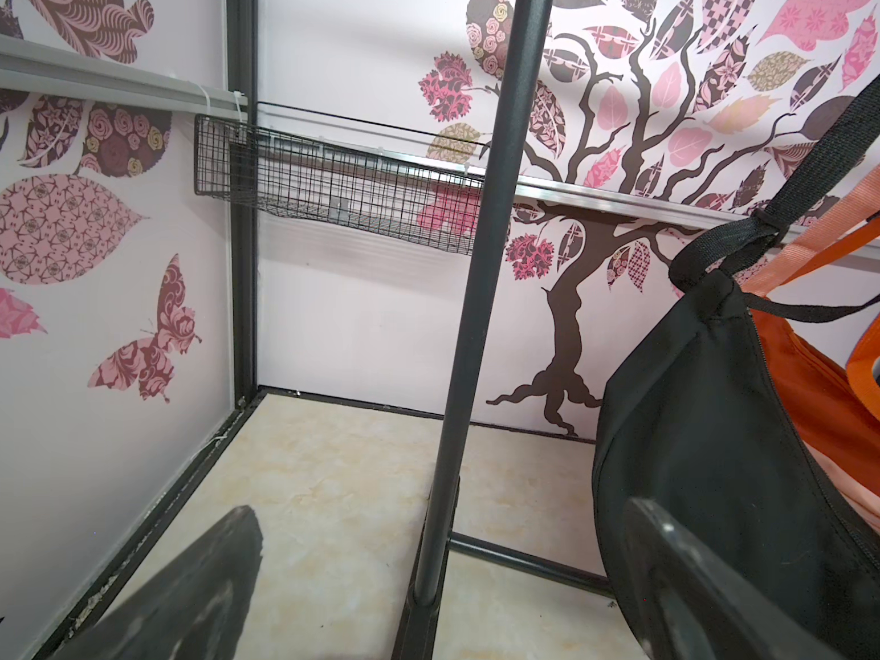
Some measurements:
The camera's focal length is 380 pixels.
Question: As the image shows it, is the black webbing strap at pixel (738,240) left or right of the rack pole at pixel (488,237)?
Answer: Right.

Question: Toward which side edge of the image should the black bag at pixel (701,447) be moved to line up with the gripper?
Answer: Left.

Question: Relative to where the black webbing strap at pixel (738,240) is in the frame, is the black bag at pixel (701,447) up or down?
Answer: Down.

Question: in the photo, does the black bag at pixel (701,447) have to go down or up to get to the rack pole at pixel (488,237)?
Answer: Up.

